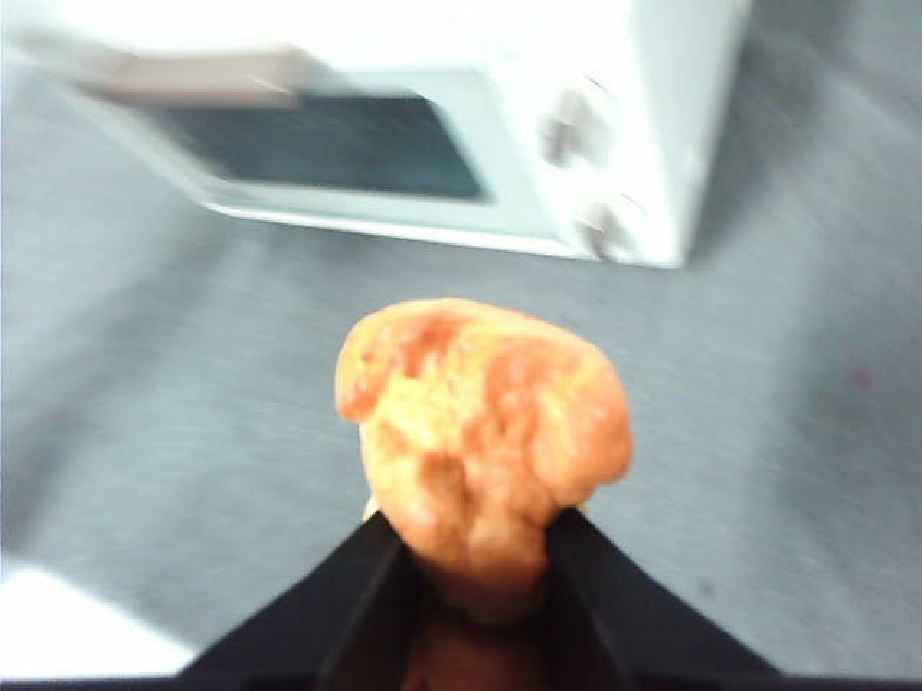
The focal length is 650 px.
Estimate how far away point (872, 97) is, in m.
0.386
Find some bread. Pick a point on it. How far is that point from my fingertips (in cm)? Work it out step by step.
Where the fingertips would meet: at (477, 499), depth ≈ 12.3 cm
Bread: at (491, 413), depth ≈ 8.9 cm
Ahead = object depth - fingertip depth = 8.9 - 12.3 = -3.4 cm
Right of the fingertips ≈ 0.2 cm
Down from the fingertips ≈ -2.0 cm
Straight-line distance = √(ahead² + right² + down²) = √((-3.4)² + 0.2² + (-2.0)²) = 3.9 cm
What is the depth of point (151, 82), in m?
0.321
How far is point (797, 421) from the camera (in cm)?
33.2
